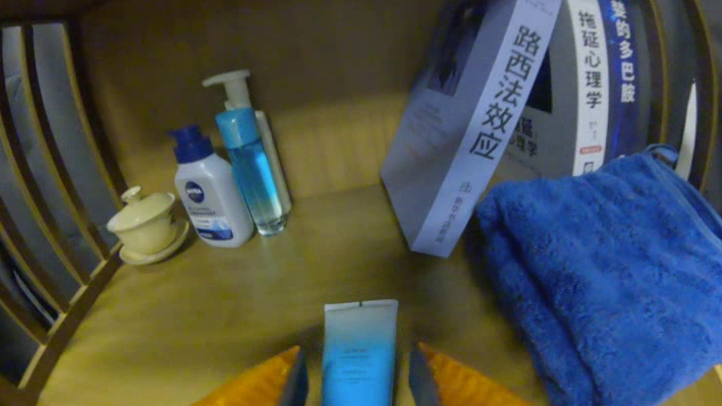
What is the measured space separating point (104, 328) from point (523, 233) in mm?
338

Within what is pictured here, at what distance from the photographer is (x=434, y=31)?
0.32 metres

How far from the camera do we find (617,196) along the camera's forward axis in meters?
0.17

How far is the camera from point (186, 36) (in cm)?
28.3

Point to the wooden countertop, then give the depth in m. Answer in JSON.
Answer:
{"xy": [230, 305], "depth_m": 0.234}

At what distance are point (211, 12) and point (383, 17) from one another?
7.26 inches

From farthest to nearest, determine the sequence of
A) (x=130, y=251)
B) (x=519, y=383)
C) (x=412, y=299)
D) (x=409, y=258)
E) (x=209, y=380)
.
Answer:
(x=130, y=251)
(x=409, y=258)
(x=412, y=299)
(x=209, y=380)
(x=519, y=383)

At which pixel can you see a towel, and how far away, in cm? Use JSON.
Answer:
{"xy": [617, 285], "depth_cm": 11.5}

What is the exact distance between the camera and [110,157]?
1.064ft

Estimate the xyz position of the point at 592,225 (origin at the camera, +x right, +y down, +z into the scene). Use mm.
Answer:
(127, 11, 152)

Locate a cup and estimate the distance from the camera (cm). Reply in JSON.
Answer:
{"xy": [147, 226], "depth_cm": 27.7}

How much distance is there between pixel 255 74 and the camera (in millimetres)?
319

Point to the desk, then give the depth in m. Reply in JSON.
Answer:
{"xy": [179, 326], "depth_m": 0.214}

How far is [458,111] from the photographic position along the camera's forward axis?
22.1 centimetres

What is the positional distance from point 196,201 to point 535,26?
0.32 m

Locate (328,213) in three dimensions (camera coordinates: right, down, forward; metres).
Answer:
(-0.034, 0.012, 0.350)

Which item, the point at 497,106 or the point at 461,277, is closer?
the point at 497,106

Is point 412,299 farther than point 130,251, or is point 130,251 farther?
point 130,251

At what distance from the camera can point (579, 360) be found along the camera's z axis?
10.2cm

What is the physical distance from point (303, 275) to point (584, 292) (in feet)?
0.67

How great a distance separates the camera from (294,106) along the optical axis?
1.124 feet

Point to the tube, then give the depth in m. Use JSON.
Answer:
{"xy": [357, 379], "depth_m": 0.133}
